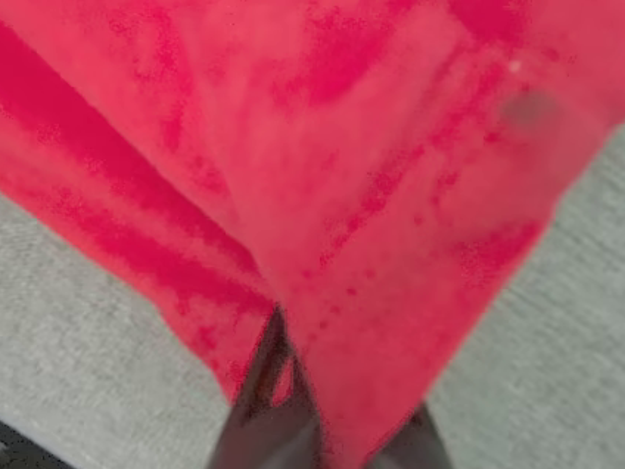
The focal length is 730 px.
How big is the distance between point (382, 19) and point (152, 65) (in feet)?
0.122

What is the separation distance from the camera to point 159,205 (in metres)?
0.124

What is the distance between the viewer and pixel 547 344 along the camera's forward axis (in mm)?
126

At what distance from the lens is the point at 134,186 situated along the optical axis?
124 millimetres

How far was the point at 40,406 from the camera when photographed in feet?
0.488

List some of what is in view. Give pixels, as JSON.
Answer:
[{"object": "hem", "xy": [438, 232]}]

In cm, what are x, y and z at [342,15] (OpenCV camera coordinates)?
(0.4, -3.3, 11.2)

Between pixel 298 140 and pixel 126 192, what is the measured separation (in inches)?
1.25

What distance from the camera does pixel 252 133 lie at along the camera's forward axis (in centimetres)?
11.6

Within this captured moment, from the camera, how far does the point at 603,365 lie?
12.6 cm

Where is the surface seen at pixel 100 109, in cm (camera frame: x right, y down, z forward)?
(-3.5, -2.0, 11.9)

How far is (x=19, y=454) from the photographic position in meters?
0.330

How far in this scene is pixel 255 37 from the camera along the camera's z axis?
115mm

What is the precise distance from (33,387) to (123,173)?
0.178 ft
